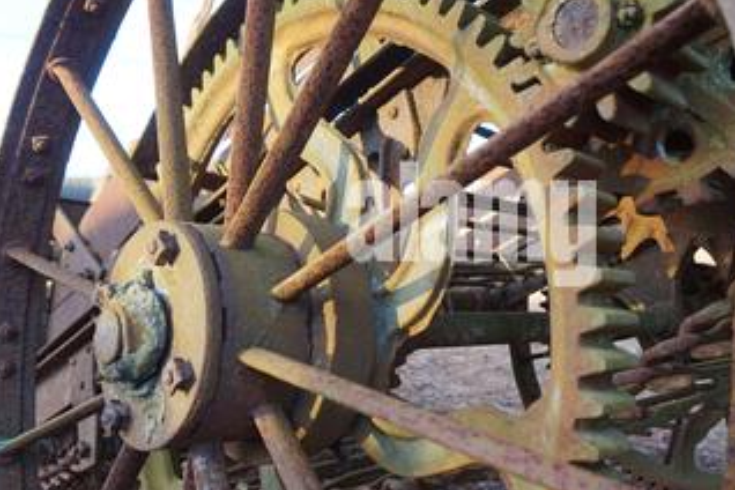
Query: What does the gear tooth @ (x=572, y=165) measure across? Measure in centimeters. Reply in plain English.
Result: My estimate is 2.0 centimetres.
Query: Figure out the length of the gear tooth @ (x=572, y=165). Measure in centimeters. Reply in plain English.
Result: My estimate is 4.4 centimetres.
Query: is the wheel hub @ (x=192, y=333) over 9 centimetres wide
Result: Yes.
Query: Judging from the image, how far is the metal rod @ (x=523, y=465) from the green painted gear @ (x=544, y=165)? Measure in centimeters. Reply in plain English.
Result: Looks like 25.2 centimetres.
